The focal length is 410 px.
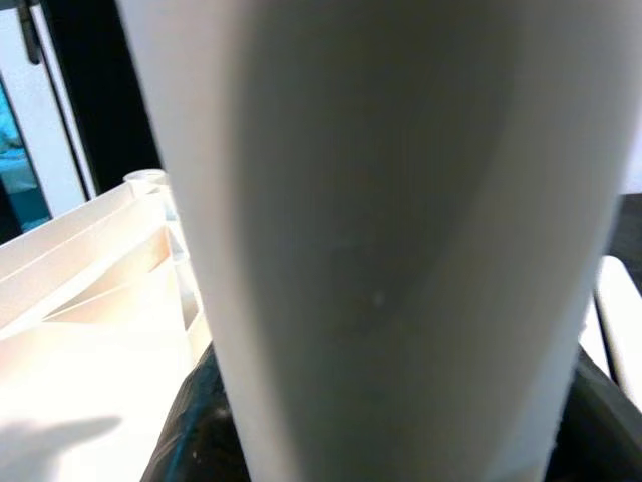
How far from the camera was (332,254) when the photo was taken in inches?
1.72

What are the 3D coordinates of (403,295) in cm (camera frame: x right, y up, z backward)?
(0.9, -0.7, -4.5)

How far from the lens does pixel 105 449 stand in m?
0.197

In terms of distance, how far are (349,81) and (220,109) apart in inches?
0.55

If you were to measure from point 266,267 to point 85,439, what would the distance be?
21.7cm

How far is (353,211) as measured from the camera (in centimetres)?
4.2

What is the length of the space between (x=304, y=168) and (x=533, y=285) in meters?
0.031

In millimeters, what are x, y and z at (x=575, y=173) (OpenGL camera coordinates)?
(29, 7, -45)

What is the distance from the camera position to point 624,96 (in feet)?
0.148

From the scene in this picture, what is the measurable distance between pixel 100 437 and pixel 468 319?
22.3cm

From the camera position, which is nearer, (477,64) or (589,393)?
(477,64)

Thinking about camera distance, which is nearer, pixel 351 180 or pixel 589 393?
pixel 351 180

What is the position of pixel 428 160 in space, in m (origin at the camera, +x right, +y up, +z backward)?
(0.010, 0.007, -0.039)

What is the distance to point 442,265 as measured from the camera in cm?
4.4

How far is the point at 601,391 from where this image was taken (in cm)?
6.2

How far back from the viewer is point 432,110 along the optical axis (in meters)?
0.038

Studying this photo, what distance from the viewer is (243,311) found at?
0.166 feet

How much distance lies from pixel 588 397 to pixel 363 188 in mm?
52

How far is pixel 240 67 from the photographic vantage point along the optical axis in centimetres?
3.9
